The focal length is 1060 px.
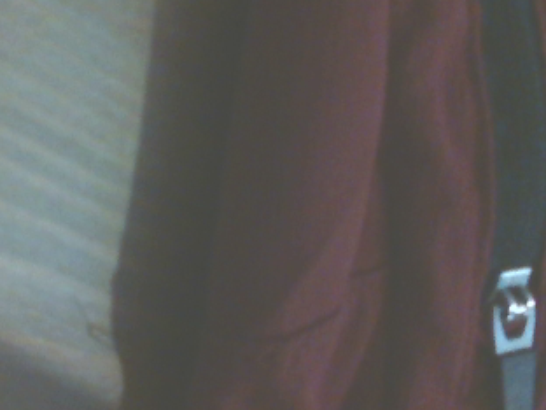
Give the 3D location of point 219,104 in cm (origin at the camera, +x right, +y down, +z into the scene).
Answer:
(-0.6, -1.2, 12.5)

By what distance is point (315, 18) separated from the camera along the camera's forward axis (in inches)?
4.50

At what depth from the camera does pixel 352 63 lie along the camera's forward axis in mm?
116

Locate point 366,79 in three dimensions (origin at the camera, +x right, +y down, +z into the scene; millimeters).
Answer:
(10, -14, 118)

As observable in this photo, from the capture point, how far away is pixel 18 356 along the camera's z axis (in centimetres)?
11.3

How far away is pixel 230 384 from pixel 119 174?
0.088ft

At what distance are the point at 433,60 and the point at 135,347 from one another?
5.0 cm

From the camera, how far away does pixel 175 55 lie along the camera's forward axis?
0.387 feet

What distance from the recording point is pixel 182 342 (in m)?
0.132

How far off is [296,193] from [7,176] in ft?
0.102

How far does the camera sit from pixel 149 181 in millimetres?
120

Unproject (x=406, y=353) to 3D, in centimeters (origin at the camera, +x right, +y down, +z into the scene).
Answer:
(1.7, 1.9, 13.7)

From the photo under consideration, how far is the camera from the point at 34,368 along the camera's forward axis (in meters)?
0.115

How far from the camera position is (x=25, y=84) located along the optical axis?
0.104 metres

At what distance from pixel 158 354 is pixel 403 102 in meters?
0.043

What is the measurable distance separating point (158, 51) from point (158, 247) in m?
0.024

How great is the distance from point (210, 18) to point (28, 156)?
2.8 centimetres

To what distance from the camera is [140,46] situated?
0.114 meters
